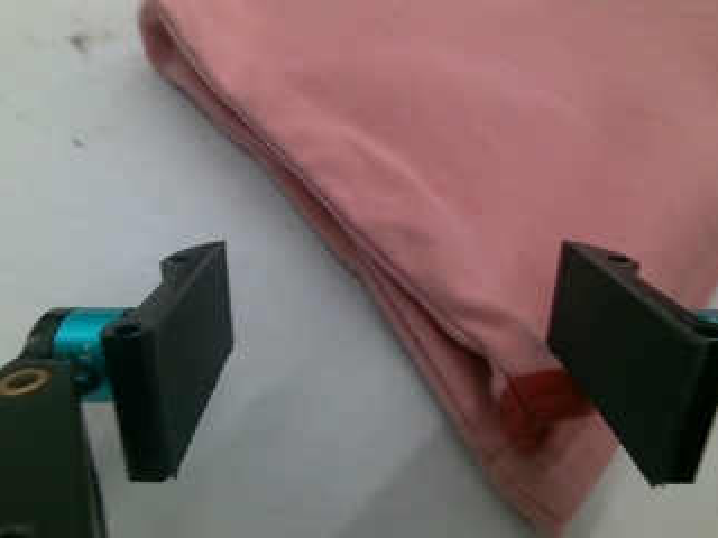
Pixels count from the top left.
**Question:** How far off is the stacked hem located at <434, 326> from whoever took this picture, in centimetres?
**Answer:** ~10 centimetres.

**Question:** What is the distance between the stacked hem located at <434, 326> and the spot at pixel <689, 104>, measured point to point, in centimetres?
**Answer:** ~15 centimetres.

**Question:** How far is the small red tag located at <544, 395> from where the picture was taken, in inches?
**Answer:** ~4 inches.

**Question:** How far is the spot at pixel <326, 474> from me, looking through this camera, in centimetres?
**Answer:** ~10 centimetres.

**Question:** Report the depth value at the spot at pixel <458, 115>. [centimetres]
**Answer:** ~16 centimetres.

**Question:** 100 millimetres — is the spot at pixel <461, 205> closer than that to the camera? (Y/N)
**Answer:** N.

